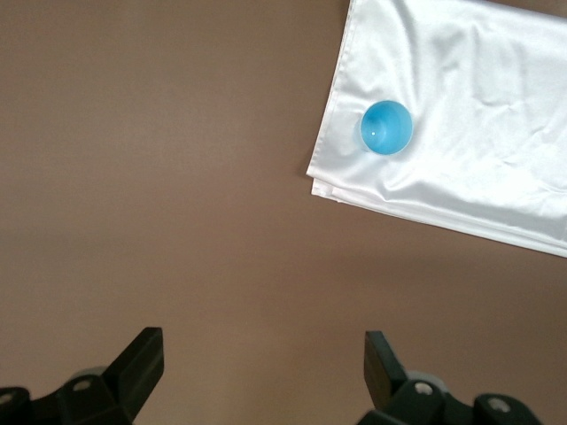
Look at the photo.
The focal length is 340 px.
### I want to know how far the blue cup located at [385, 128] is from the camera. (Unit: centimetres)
49.6 centimetres

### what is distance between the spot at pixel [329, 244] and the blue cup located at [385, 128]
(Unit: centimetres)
21.1 centimetres

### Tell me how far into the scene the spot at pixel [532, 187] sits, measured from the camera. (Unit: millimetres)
557 millimetres

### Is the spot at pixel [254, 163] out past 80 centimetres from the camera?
No

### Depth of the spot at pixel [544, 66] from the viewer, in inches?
21.0 inches

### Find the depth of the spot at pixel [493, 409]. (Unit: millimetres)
93 millimetres

